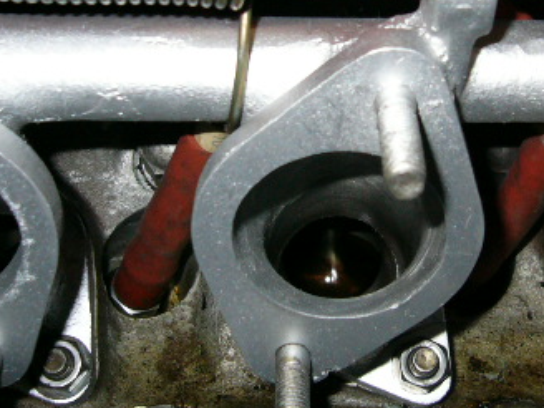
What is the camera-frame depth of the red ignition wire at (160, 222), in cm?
30.2
